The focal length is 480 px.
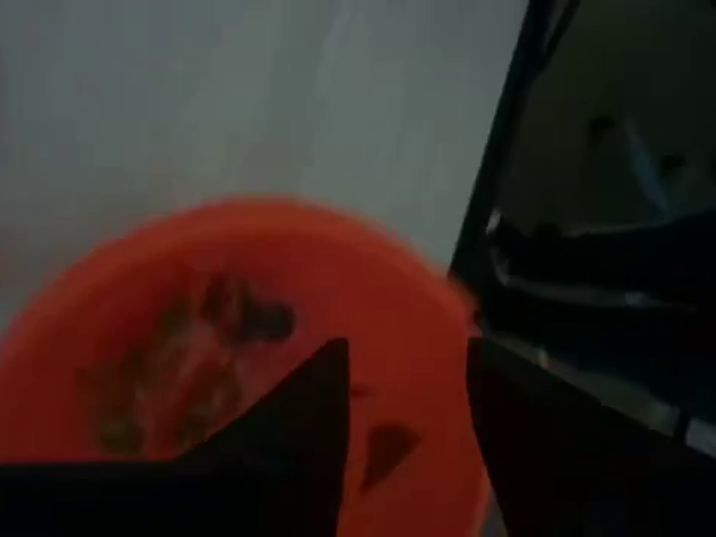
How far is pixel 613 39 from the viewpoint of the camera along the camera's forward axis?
1.55 meters

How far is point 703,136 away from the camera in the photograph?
5.879 feet

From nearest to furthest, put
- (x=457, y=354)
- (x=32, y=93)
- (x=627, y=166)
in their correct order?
(x=457, y=354) < (x=32, y=93) < (x=627, y=166)

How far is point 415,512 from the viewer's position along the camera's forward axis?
164mm

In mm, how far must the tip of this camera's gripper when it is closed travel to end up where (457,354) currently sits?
46

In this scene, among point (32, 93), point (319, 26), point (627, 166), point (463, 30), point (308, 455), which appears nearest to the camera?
point (308, 455)

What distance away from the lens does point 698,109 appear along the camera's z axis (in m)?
1.77

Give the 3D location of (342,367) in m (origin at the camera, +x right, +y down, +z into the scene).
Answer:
(-0.003, 0.018, 0.089)

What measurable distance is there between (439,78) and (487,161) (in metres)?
0.05

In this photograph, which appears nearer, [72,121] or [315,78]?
[72,121]

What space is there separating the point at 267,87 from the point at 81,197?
94 mm

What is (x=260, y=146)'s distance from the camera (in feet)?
0.74

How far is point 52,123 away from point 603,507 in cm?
21.9

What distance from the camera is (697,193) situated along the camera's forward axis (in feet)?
5.90

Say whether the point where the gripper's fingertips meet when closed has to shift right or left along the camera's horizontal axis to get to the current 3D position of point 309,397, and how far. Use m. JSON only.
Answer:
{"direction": "left", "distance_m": 0.019}

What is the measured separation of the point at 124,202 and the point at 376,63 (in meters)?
0.14

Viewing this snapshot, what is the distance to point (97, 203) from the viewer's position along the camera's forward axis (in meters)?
0.20

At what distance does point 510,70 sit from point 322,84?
4.70 inches

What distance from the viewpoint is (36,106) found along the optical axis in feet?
0.62

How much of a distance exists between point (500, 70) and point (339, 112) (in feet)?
0.35

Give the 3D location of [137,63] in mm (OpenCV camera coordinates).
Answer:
(-92, -86, 202)

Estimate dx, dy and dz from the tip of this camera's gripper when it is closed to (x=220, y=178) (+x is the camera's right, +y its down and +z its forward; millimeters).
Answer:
(-74, -61, 110)

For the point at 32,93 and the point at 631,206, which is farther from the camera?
the point at 631,206

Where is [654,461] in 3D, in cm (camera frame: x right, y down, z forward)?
(3.3, 2.1, 5.2)

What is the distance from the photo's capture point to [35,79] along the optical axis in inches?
7.39

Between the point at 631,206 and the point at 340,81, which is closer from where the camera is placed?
the point at 340,81

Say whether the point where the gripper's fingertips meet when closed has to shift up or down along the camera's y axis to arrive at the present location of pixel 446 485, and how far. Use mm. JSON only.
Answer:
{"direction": "down", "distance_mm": 52}
